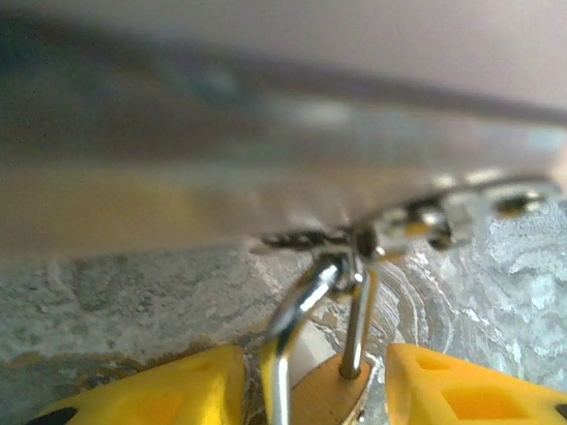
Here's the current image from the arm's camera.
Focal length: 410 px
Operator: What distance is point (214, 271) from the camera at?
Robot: About 10.2 centimetres from the camera.
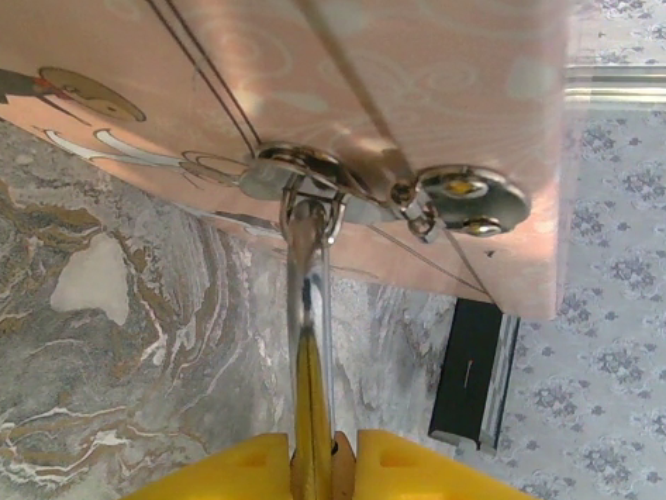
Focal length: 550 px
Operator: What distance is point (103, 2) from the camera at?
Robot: About 4.9 centimetres from the camera.
